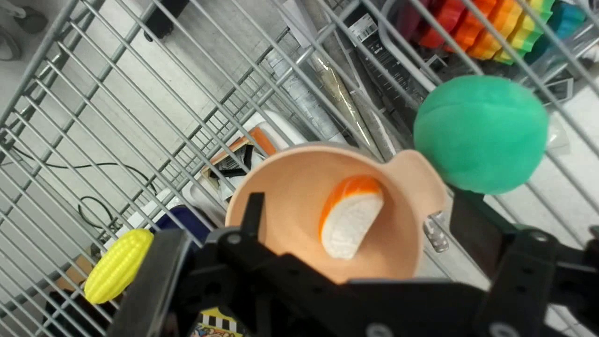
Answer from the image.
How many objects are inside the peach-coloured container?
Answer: Just one
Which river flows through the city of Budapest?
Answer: The Danube
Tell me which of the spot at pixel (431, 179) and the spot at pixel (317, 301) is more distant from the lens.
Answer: The spot at pixel (431, 179).
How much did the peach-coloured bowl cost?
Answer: I can't tell the bowl's price from the photo.
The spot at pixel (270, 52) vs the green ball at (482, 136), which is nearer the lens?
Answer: The green ball at (482, 136).
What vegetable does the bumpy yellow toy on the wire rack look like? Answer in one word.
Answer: Corn
